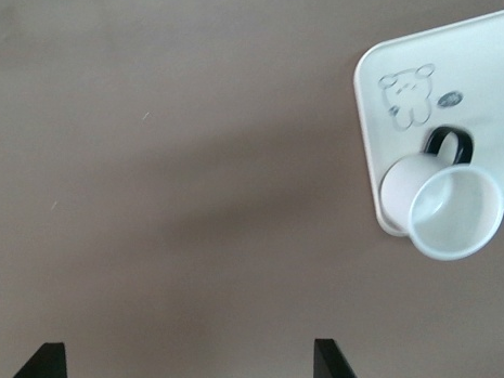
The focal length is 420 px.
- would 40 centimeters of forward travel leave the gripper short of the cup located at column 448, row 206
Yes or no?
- no
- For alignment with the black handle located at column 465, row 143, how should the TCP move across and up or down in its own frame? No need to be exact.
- right: 25 centimeters, then up: 9 centimeters
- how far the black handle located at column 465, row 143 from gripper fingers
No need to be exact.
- 36 centimeters
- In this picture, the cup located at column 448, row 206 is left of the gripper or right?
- right
